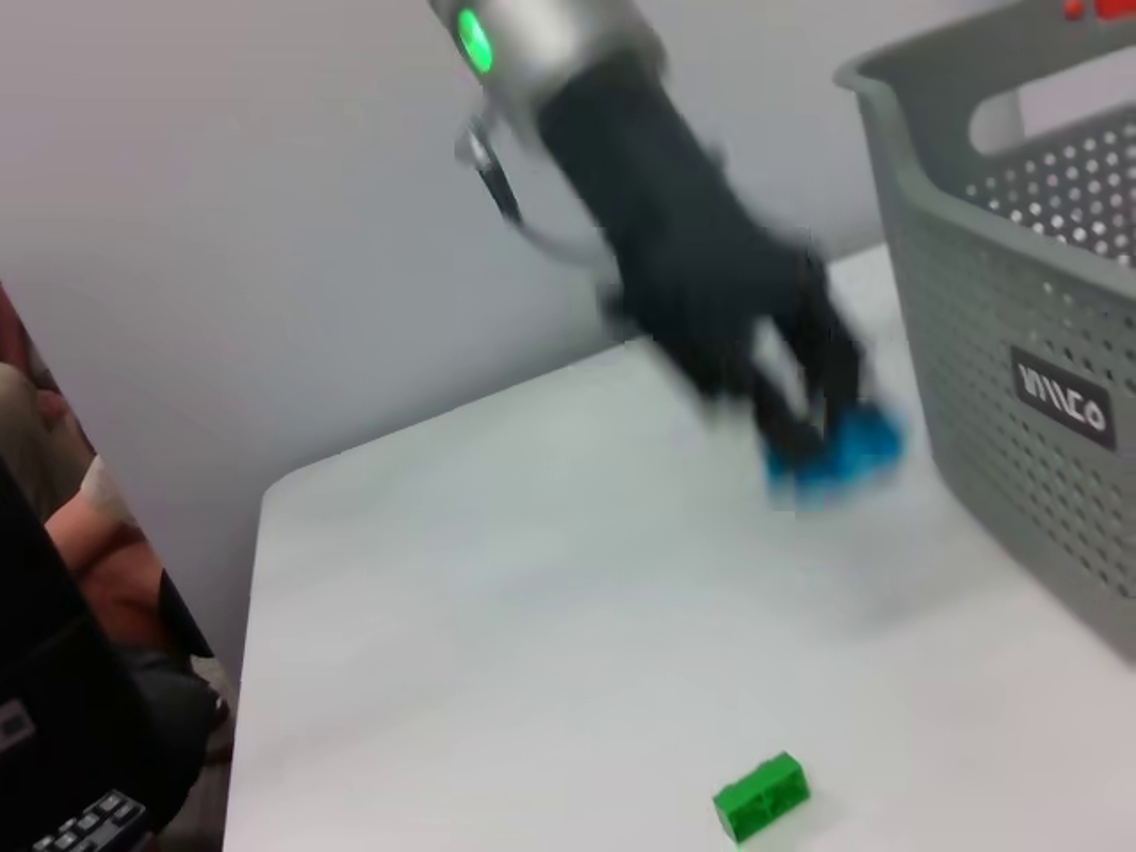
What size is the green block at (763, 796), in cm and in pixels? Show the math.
True span: about 3.4 cm
Opposite edges: (723, 822), (804, 771)
Span in the image = sqrt((804 - 723)^2 + (822 - 771)^2) = 96 px
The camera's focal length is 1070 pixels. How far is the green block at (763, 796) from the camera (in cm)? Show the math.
Distance from the camera = focal length * true span / span in the image = 1070 * 3.4 / 96 = 37.9 cm
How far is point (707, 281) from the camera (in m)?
0.404
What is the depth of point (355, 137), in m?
0.696
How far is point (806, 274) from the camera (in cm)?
40.6
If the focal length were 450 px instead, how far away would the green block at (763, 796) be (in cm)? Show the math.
Distance from the camera = focal length * true span / span in the image = 450 * 3.4 / 96 = 15.9 cm
